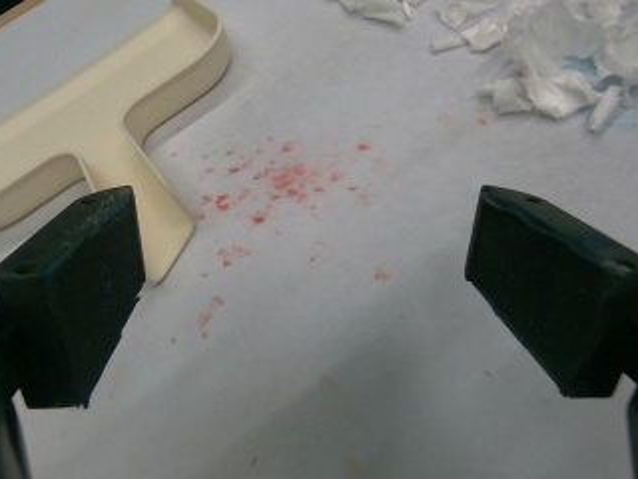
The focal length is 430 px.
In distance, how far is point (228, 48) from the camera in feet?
0.73

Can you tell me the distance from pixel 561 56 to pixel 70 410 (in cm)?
21.6

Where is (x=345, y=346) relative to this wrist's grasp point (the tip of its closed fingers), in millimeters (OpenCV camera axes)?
(12, 37, 25)

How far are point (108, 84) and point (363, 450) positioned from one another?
0.23 meters

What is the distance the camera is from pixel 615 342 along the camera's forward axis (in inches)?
2.87

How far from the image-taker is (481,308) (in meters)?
0.13

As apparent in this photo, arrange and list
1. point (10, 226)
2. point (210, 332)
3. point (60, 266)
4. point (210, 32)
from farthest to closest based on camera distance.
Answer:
point (210, 32)
point (10, 226)
point (210, 332)
point (60, 266)

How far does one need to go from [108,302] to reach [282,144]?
12.0cm

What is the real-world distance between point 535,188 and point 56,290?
0.14 m

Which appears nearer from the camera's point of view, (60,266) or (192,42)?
(60,266)

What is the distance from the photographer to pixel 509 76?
0.18 meters

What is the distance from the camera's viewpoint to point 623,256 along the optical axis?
0.239 feet

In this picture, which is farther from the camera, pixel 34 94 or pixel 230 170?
pixel 34 94

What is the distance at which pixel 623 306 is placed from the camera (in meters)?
0.07

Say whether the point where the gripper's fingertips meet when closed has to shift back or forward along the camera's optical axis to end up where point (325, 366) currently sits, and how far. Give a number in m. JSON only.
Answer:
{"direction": "forward", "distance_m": 0.023}

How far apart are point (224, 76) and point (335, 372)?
0.543 ft

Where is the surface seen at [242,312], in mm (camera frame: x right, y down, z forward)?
(-26, 25, 146)

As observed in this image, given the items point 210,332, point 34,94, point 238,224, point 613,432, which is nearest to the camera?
point 613,432

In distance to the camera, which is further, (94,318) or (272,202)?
(272,202)

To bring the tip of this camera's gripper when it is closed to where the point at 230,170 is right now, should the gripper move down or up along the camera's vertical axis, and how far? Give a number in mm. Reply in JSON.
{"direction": "up", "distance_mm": 25}

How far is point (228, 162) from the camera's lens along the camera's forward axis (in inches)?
7.37

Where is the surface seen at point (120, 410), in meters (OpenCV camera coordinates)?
(-0.065, 0.056, 0.136)

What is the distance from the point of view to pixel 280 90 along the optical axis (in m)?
0.21

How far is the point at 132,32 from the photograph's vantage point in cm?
27.4

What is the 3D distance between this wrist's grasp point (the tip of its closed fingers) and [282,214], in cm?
5.9

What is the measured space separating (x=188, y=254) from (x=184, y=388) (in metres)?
0.05

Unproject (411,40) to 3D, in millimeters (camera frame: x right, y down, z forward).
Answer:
(43, -93, 205)
